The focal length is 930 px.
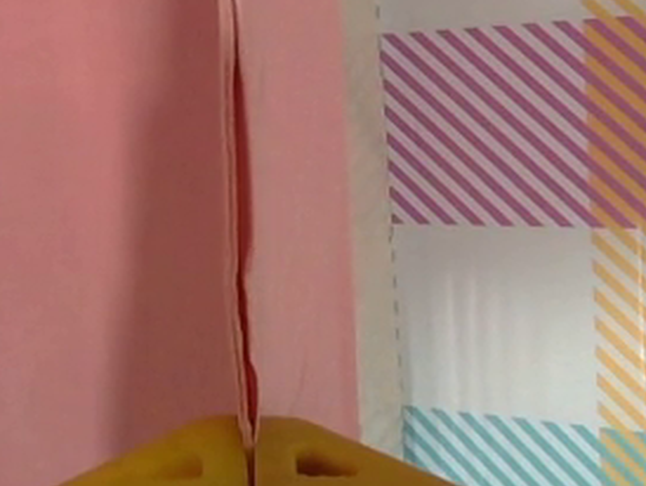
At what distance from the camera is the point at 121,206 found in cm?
11.4

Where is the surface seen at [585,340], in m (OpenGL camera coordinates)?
(0.110, -0.040, -0.411)

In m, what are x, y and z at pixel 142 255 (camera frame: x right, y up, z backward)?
(-0.022, -0.001, -0.114)

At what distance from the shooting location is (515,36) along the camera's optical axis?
38.9 centimetres

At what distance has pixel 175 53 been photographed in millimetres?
109

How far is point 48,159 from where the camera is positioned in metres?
0.12

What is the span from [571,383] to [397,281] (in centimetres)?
8.6

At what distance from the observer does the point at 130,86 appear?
111 mm

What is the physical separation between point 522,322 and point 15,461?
1.060 ft

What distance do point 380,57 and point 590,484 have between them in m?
0.21

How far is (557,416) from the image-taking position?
42.5 centimetres

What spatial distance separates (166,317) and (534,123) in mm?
307

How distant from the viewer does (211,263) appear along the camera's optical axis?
111 millimetres

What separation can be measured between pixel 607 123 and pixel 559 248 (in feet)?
0.19

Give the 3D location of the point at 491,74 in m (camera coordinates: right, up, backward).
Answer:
(0.071, 0.073, -0.398)

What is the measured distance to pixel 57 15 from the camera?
0.367 feet

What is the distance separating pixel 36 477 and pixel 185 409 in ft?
0.08

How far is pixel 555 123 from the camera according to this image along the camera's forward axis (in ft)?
1.29
